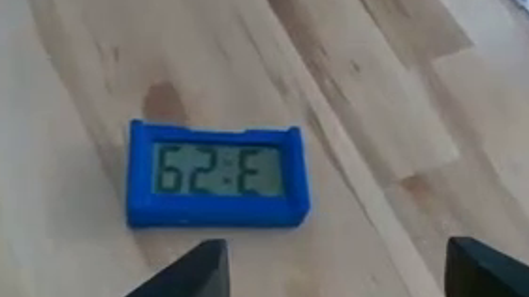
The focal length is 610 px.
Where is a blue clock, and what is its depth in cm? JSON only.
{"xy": [217, 171], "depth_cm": 21.4}
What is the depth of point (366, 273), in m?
0.220
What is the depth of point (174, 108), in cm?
23.7
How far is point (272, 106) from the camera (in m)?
0.248
